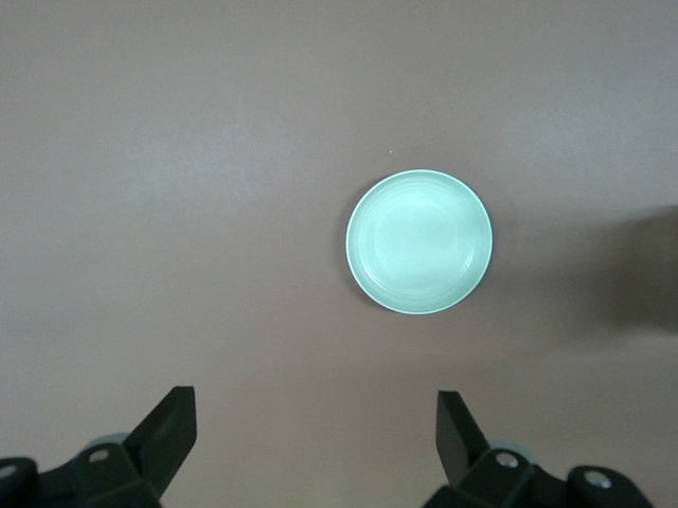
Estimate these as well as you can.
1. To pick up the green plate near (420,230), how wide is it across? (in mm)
184 mm
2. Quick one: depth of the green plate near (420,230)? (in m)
0.536 m
